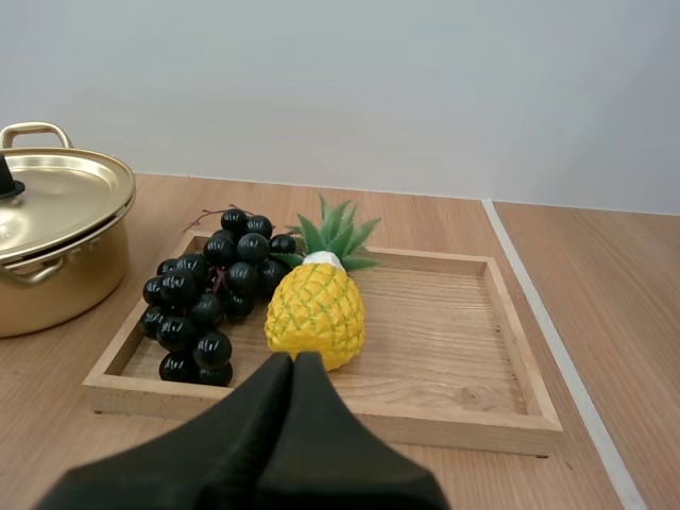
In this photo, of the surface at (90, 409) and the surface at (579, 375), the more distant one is the surface at (579, 375).
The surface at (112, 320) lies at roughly 0.294 m from the camera.
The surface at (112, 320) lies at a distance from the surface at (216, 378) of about 0.117 m.
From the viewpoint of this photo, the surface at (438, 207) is 0.460 m away.
